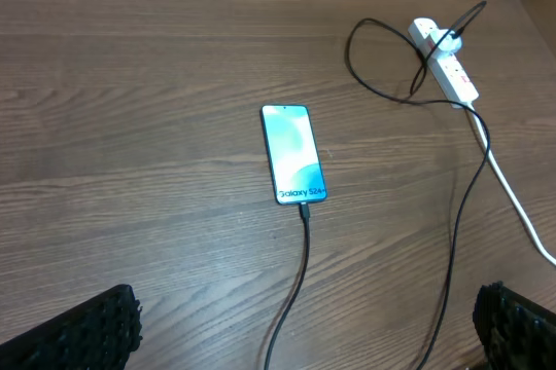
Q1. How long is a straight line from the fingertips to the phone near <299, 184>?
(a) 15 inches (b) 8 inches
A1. (a) 15 inches

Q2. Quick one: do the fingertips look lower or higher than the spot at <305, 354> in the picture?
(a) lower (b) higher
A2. (b) higher

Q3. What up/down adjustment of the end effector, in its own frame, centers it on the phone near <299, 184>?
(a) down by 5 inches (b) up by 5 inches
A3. (a) down by 5 inches

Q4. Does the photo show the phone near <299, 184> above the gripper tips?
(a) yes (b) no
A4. (a) yes

